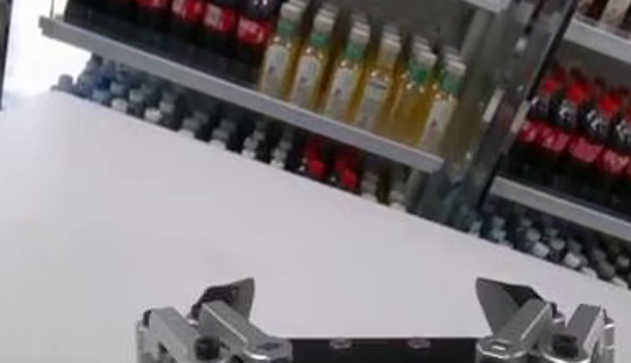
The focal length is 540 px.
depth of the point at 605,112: 108.8 cm
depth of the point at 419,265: 60.4 cm
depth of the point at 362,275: 55.7 cm
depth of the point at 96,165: 57.9 cm
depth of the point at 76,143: 60.2 cm
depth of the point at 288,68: 111.2 cm
